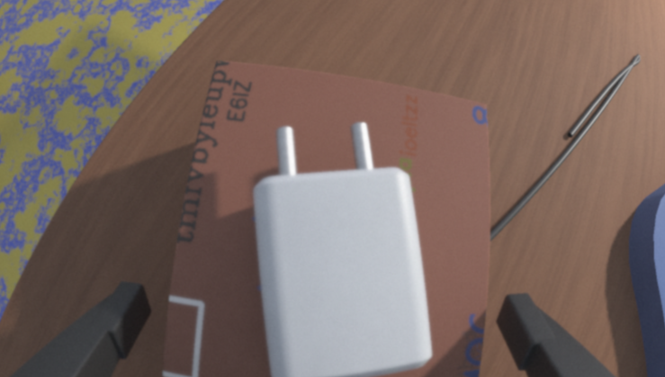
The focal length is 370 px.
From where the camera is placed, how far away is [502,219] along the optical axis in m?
0.165

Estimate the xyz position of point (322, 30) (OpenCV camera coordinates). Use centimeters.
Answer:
(-0.5, -8.3, 18.1)

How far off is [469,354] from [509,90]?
153mm

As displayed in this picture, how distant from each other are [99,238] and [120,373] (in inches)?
2.40

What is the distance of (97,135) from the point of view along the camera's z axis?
3.277ft

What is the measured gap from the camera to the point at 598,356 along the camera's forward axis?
157 mm

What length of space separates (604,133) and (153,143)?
0.264 metres

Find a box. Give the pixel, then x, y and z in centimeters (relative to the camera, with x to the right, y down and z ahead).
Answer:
[225, 239], at (-2.8, 1.4, 9.4)

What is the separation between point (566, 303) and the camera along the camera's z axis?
0.162 metres

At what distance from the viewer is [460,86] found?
0.602 feet

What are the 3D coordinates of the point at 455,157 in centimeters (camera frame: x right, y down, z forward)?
(3.8, -1.0, 10.9)

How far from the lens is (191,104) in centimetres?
16.2

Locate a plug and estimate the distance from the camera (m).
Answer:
(339, 270), 0.072 m

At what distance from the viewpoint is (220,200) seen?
0.097 meters

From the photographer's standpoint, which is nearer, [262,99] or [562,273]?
[262,99]

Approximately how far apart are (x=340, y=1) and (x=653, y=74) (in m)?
0.278

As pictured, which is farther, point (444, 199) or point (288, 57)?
point (288, 57)

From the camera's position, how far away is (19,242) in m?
0.876

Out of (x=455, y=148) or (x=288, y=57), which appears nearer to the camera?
(x=455, y=148)
